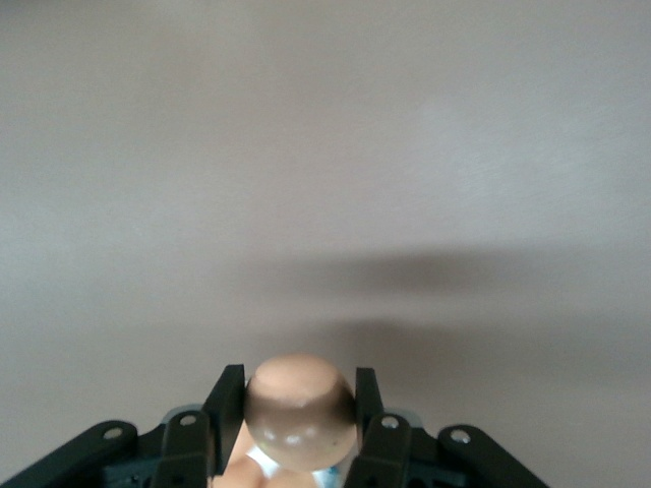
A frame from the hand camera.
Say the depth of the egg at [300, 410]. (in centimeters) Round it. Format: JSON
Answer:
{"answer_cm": 14}
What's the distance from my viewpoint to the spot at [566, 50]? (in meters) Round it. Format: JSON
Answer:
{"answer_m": 0.25}
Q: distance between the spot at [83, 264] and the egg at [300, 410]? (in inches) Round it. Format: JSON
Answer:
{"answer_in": 14}
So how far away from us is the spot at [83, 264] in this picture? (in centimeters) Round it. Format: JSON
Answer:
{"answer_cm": 40}
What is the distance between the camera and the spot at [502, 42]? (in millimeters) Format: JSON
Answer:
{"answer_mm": 263}
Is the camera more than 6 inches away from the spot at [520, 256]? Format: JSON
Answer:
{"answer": true}
